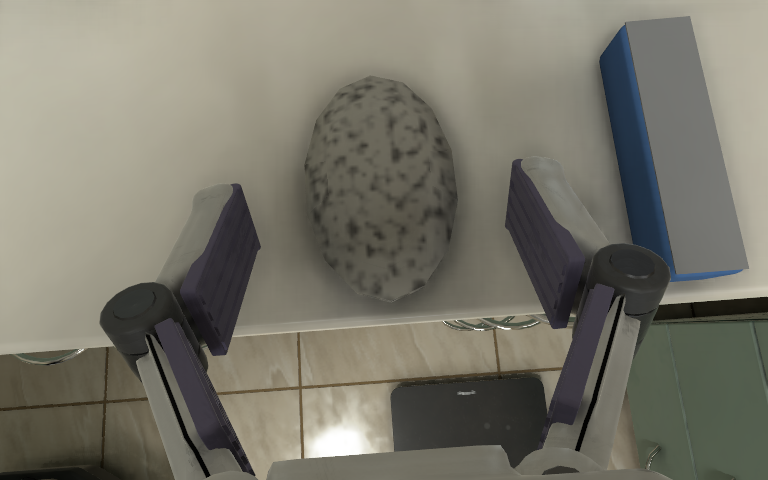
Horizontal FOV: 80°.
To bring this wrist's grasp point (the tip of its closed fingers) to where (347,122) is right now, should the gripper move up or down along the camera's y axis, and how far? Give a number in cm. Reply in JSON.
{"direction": "up", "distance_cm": 3.2}

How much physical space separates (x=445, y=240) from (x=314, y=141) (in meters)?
0.06

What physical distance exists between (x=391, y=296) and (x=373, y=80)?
76 mm

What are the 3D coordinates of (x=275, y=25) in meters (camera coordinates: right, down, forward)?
(-0.045, -0.089, 0.189)

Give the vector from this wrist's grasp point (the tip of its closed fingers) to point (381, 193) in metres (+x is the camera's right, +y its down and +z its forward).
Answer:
(0.000, -0.008, 0.009)

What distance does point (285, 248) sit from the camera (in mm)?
171

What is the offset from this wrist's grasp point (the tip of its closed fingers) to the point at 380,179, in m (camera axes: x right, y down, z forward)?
(0.000, -0.012, 0.010)

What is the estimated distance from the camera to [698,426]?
61.7 cm

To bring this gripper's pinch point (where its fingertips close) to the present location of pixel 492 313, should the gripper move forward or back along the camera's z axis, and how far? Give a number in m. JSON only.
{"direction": "forward", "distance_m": 0.028}

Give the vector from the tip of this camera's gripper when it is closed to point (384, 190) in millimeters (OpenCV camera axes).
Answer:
(1, -9, 9)

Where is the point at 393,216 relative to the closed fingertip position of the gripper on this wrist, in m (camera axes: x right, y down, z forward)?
(0.004, -0.001, 0.007)

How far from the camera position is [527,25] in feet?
0.61

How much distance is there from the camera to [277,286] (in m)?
0.17

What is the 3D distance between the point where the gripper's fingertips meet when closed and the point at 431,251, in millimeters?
22

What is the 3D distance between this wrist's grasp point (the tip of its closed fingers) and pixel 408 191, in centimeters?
1.5

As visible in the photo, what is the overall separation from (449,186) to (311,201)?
0.151ft

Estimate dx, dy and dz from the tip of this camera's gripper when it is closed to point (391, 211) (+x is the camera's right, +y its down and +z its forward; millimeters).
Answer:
(4, -2, 8)

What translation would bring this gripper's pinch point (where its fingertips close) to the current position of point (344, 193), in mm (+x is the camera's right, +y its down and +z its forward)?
(-11, -8, 10)

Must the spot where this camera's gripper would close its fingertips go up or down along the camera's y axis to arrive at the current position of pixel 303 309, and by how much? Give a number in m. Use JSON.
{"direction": "down", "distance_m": 0.032}

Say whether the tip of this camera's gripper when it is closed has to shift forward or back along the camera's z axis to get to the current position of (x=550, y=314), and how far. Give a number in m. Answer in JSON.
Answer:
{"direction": "back", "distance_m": 0.024}
